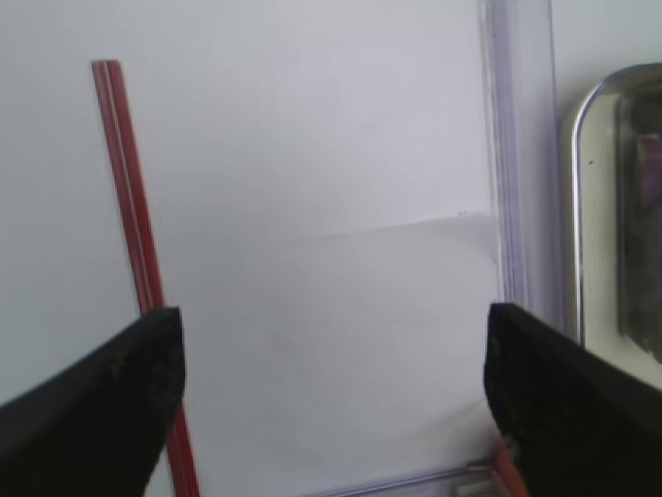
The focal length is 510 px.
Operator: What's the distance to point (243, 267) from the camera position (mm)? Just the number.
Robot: 225
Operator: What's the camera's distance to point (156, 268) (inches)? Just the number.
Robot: 8.7
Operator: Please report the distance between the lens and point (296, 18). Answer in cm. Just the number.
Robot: 21.0
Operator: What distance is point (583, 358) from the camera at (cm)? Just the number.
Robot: 9.0
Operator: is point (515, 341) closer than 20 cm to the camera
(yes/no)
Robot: Yes
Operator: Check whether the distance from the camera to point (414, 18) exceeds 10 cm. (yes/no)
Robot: Yes
